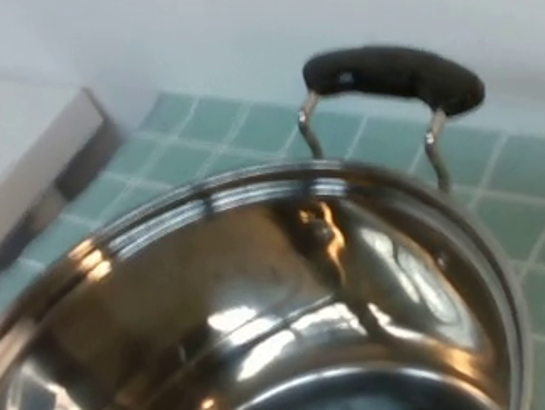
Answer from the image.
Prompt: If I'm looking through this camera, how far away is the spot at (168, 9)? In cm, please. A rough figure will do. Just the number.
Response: 70

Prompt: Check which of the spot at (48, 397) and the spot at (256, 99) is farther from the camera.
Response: spot at (256, 99)

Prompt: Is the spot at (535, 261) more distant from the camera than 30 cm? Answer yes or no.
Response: yes

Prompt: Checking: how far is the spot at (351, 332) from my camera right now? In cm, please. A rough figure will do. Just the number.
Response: 48

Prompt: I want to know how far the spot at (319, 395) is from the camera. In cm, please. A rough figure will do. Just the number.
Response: 49

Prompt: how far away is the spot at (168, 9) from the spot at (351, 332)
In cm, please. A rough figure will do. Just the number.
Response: 31

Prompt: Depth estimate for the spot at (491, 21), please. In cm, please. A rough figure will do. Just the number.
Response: 54

